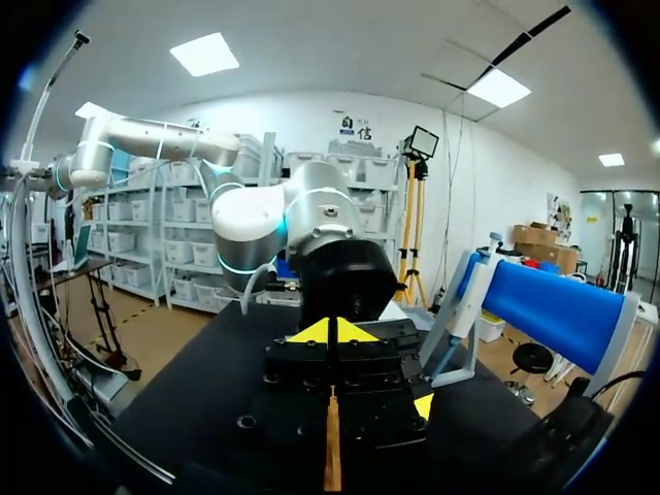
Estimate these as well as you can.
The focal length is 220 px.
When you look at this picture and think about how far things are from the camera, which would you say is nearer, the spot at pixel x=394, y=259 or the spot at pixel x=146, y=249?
The spot at pixel x=394, y=259.
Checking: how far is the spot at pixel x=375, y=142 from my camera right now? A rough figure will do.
Approximately 2.3 m.
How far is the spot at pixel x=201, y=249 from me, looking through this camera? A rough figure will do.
Approximately 1.8 m.
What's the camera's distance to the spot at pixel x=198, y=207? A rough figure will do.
Approximately 1.8 m.
